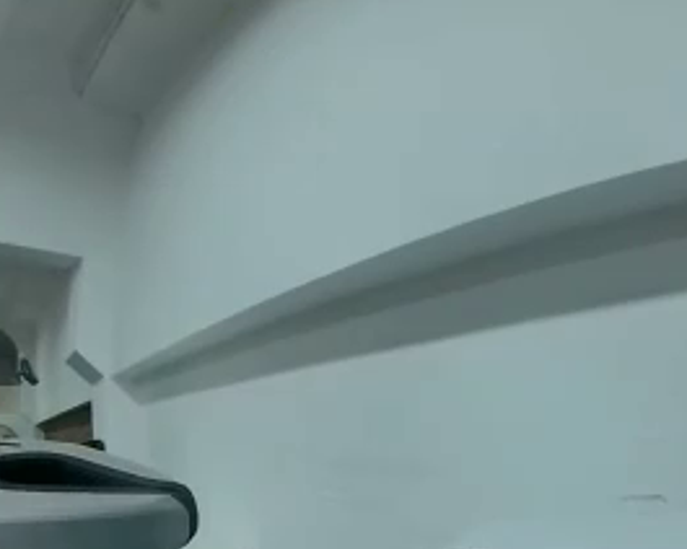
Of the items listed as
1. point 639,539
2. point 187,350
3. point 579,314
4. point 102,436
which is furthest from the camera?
point 102,436

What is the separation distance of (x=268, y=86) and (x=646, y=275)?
1.27 m

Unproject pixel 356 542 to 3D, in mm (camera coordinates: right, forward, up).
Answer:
(-2, 854, -665)

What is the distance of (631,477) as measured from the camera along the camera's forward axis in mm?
464

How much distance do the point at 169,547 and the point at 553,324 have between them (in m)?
0.68

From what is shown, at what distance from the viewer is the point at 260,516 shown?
115.2 cm

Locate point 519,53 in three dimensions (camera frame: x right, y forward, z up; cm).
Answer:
(30.1, 66.6, 43.4)

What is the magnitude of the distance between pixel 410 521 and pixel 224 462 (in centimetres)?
84.9

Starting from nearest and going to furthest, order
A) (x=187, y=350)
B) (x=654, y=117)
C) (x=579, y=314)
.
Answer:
(x=654, y=117) < (x=579, y=314) < (x=187, y=350)

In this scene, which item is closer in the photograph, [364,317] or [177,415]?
[364,317]

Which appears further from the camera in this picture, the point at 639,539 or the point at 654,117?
the point at 654,117

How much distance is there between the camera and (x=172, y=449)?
67.55 inches

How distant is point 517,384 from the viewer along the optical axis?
662 millimetres

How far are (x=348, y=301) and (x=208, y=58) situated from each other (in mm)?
1626

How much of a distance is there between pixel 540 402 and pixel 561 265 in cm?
26.5

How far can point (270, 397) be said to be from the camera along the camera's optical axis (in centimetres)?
120.9

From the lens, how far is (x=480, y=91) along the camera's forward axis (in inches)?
27.71

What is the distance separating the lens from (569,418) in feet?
1.88

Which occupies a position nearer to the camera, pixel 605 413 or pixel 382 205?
pixel 605 413

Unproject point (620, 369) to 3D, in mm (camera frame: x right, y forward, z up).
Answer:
(458, 530, -146)

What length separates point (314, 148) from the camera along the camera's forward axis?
103.4 cm

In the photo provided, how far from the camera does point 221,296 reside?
3.966ft

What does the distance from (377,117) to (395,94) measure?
6.5 cm
